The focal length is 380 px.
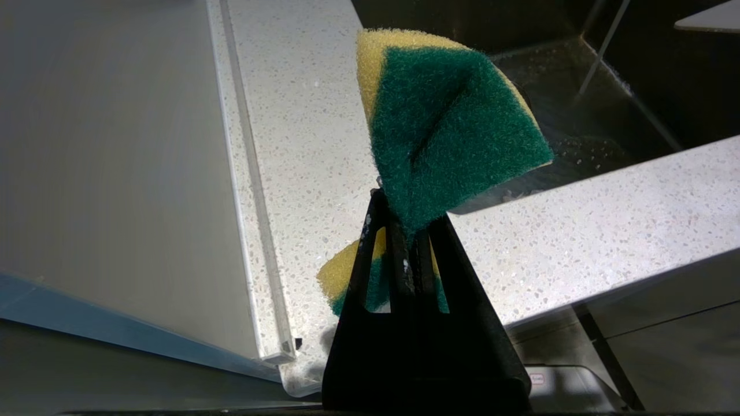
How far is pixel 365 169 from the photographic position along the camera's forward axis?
0.365 m

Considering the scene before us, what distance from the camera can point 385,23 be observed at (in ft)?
2.016

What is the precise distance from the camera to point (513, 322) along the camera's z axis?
293mm

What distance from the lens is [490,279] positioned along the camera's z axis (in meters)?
0.307
